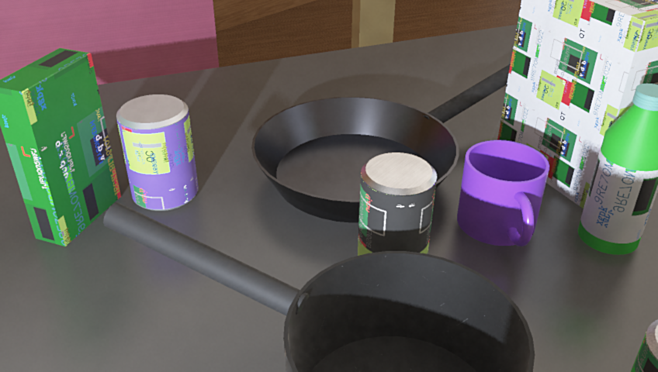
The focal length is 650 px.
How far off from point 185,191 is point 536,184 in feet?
1.215

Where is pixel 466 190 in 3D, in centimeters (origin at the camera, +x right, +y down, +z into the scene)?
(14.2, 0.4, 67.0)

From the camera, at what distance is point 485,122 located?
0.897 meters

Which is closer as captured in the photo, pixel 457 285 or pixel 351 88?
pixel 457 285

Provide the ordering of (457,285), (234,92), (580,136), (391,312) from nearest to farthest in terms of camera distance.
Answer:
(457,285)
(391,312)
(580,136)
(234,92)

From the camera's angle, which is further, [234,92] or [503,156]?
[234,92]

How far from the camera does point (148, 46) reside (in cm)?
150.5

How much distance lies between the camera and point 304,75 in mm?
1019

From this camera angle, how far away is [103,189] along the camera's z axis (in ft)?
2.322

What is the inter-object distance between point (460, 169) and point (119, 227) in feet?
1.431

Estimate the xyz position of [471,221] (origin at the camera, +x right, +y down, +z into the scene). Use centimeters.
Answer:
(14.8, 3.7, 67.7)

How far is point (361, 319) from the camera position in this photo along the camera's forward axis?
547 mm

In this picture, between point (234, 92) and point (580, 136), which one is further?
point (234, 92)

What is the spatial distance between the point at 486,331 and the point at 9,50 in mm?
1271

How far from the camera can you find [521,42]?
0.749 metres

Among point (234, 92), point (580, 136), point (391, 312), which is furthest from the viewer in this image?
point (234, 92)

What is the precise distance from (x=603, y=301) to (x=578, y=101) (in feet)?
0.713

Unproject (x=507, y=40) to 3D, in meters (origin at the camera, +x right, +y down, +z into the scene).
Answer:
(0.315, -0.256, 1.147)

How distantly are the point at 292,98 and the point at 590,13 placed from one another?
44.0 cm

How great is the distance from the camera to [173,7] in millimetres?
1478

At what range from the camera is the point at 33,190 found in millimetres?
636

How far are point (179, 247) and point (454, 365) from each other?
243 millimetres

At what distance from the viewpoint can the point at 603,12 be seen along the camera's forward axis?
0.636 m
